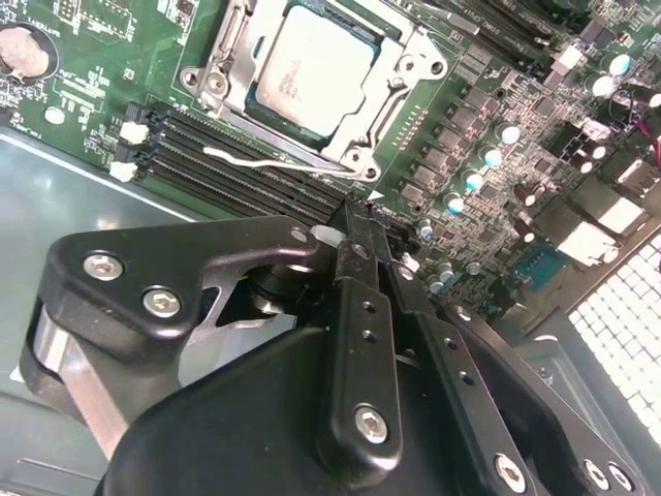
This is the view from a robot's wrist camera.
Work out which of the point at x=476, y=293 and the cpu cover at x=408, y=78 is closer to the camera.
A) the point at x=476, y=293
B) the cpu cover at x=408, y=78
B)
Order the point at x=189, y=18 and the point at x=176, y=285 by distance to the camera: which is closest?
A) the point at x=189, y=18
B) the point at x=176, y=285
B)
Find the depth of the point at x=22, y=320.
A) 71.3 cm
B) 43.6 cm
C) 116.7 cm
D) 26.7 cm
D)
What's the distance from my viewpoint to the point at x=568, y=160?
A) 34.8 cm
B) 64.2 cm
C) 18.9 cm
C)
Need depth of the point at x=89, y=223 from the camera.
A) 21.5 cm
B) 39.3 cm
A)
What's the depth of the point at x=432, y=167 in this frame?
A) 20.1 cm
B) 10.7 cm
C) 37.7 cm
D) 70.6 cm
A)
Could you tell me how far apart the point at x=476, y=293 and the cpu cover at x=408, y=78 really are?
A) 13.3 cm
B) 4.8 cm
C) 22.2 cm
D) 8.0 cm
A)
